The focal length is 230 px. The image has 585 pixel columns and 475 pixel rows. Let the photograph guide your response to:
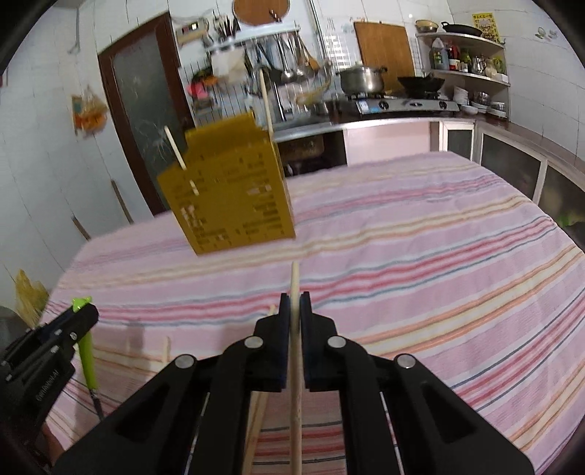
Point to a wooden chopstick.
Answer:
(295, 329)

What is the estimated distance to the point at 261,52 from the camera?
101.6cm

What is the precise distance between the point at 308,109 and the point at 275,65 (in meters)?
0.37

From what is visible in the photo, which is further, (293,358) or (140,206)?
(140,206)

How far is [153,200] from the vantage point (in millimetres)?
1567

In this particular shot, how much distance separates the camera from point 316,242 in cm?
27.5

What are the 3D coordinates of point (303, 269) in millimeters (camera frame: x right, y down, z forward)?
(11, 32, 241)

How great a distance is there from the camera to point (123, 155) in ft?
4.23

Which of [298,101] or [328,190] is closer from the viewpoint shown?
[328,190]

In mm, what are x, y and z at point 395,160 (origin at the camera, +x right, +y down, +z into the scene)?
(212, -165, 413)

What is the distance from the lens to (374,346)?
158 mm

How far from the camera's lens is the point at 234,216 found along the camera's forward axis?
0.28m

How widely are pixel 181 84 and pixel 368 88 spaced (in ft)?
3.87

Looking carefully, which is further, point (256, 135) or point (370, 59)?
point (370, 59)

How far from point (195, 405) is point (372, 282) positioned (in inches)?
7.48

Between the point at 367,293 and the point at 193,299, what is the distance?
7.58 inches

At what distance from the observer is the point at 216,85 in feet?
3.72

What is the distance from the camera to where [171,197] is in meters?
0.26
